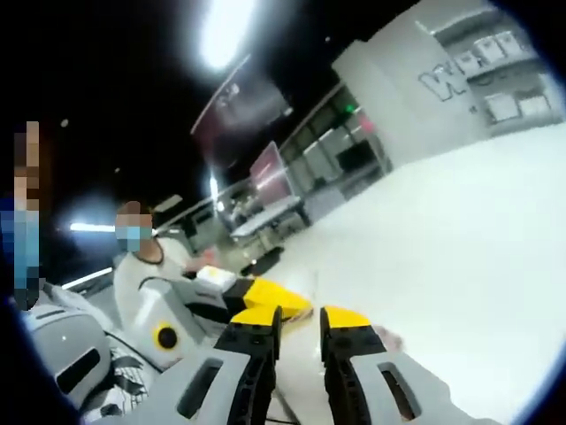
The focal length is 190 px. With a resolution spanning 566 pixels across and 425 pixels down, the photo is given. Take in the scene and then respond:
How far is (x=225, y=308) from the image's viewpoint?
126 millimetres

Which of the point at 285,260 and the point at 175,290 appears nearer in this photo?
the point at 175,290

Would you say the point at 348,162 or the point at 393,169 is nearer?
the point at 393,169

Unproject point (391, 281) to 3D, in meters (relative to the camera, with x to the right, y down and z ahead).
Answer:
(0.131, 0.083, 0.224)

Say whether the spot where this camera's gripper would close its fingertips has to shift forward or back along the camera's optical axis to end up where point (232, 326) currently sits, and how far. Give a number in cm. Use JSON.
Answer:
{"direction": "back", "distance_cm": 4.9}

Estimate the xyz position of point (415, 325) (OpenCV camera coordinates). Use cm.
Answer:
(11.8, 10.3, 13.6)

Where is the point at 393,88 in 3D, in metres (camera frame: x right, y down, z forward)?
(1.390, -1.866, 1.911)

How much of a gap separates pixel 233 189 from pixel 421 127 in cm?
434.2

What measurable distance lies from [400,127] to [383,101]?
1.489ft

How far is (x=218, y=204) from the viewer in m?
4.501

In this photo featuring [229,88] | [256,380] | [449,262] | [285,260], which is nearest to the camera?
[256,380]

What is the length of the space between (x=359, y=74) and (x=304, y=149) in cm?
250.5

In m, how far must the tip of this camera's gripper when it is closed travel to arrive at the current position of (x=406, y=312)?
0.122

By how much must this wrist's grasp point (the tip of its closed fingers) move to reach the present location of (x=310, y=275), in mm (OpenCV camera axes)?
(20, 56, 240)

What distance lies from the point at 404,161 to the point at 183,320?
2987 millimetres

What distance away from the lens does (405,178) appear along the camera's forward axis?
742 mm

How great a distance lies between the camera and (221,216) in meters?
4.522

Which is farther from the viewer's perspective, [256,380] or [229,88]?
[229,88]

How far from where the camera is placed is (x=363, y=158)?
298.6 cm

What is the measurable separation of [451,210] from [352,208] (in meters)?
0.456

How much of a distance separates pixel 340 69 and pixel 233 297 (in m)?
3.407

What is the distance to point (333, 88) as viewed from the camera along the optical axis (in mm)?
3024

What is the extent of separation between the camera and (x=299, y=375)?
0.146 metres

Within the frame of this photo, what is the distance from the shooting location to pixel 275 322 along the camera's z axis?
85mm

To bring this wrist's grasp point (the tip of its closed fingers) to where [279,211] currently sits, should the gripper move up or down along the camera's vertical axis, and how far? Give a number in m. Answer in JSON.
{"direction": "up", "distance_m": 0.089}

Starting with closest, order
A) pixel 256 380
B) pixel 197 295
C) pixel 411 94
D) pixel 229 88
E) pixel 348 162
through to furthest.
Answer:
pixel 256 380 < pixel 197 295 < pixel 229 88 < pixel 411 94 < pixel 348 162

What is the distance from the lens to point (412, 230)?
0.311 m
